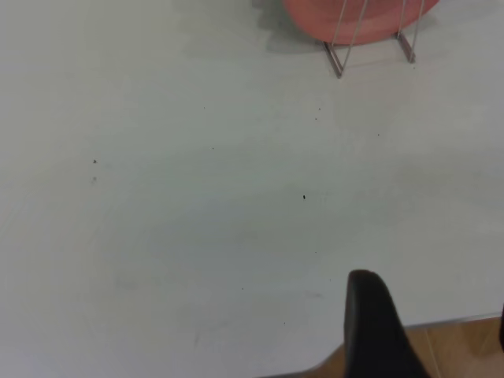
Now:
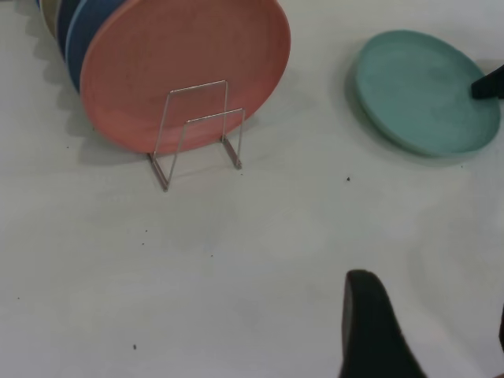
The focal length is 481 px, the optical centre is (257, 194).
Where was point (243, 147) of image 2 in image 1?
[418, 44]
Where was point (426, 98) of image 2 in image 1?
out of view
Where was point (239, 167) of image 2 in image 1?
[412, 61]
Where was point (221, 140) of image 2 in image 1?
[396, 36]
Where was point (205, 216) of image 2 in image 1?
[374, 102]
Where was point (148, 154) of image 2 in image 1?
[326, 45]
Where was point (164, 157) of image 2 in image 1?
[340, 50]
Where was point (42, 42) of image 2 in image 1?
out of view
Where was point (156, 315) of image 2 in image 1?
[323, 177]
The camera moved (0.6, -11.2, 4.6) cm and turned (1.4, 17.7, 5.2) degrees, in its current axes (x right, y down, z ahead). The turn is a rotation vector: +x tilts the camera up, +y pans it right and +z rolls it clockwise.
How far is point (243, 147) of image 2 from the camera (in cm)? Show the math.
In image 1: (418, 44)
Lens distortion: small
With the camera's turn undone = (418, 44) rotated by (-1.4, -17.7, -5.2) degrees = (251, 57)
Shift in y = 57 - 147 = -90 px
Pixels from centre = 57 - 194 = -137 px
Depth = (focal length * move down - pixels from centre * move ahead) / shift = (481 * (-11.2) - (-137) * 4.6) / (-90) = (-5387.2 - (-630.2)) / (-90) = -4757 / (-90) = 52.9 cm
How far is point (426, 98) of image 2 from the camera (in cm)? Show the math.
In image 1: out of view, so can't triangulate
Depth: about 63.0 cm
